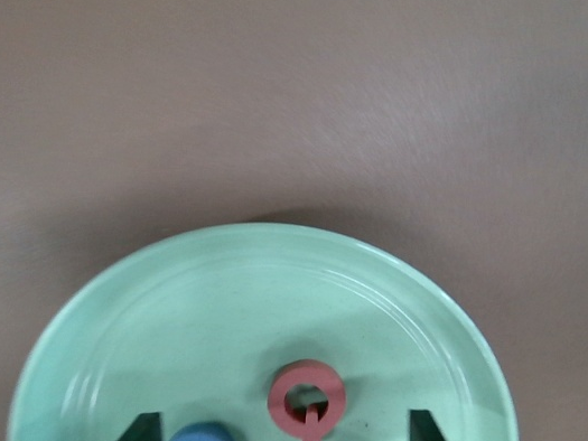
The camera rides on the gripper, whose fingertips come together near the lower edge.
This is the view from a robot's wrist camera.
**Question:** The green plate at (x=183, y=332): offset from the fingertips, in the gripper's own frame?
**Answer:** left by 44 mm; up by 28 mm; forward by 22 mm

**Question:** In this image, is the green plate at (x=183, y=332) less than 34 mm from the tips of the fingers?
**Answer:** no

